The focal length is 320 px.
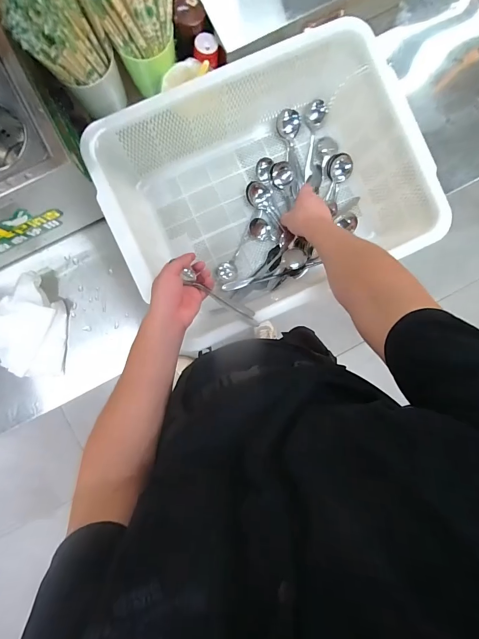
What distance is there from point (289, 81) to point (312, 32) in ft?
0.27

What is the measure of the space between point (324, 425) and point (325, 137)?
67.2cm

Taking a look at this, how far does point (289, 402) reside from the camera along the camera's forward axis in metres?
0.32

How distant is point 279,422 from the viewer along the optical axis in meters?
0.30

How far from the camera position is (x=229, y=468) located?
0.27 metres

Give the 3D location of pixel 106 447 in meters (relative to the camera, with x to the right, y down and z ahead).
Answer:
(-0.155, 0.149, 0.370)

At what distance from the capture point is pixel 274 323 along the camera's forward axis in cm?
160.1

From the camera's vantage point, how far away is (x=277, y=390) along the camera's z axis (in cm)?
34.0

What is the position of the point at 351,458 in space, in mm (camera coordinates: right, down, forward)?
(84, 104, 238)

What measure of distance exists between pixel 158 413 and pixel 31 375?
441 mm

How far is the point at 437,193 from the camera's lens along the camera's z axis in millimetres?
555

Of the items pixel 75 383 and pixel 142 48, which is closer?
pixel 142 48

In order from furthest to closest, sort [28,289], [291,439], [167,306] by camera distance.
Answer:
[28,289] → [167,306] → [291,439]

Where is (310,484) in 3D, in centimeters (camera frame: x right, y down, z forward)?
(5.2, 11.9, 23.0)

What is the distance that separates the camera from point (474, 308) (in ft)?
5.90

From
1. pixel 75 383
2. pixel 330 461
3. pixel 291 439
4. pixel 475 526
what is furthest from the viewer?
pixel 75 383

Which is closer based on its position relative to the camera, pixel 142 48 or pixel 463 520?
pixel 463 520

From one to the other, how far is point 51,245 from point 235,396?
593mm

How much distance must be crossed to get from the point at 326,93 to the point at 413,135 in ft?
0.74

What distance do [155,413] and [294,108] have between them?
67.5 centimetres

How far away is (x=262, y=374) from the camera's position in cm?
37.6

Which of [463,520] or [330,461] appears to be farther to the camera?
[330,461]

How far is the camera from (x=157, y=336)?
17.79 inches
